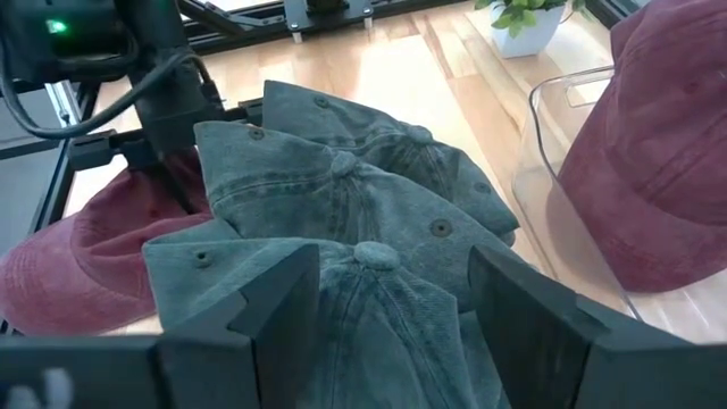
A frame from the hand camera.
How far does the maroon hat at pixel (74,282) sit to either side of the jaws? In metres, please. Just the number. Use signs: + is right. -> -0.264
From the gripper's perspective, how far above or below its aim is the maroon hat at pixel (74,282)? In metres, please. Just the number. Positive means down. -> 0.119
